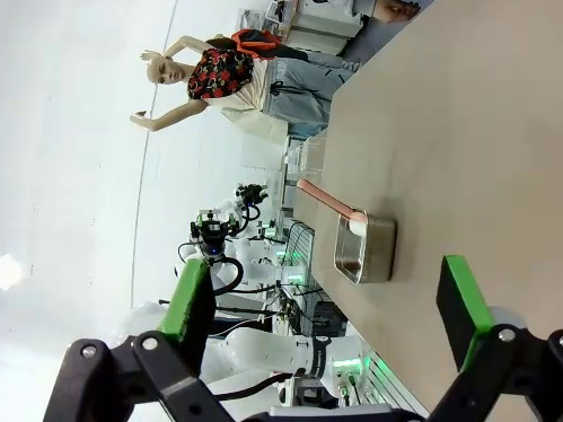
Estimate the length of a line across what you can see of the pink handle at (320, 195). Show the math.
Real span ≈ 11.1 cm
Endpoints: (299, 182), (352, 215)
Span in pixels = √((352 − 299)² + (215 − 182)²) = 62 px
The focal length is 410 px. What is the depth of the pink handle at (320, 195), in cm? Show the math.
Depth = focal length × real span ÷ span in pixels = 410 × 11.1 ÷ 62 = 73.4 cm
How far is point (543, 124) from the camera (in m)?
0.357
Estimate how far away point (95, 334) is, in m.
3.644
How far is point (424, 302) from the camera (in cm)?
53.0
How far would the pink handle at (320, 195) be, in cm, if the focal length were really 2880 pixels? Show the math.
Depth = focal length × real span ÷ span in pixels = 2880 × 11.1 ÷ 62 = 515.6 cm
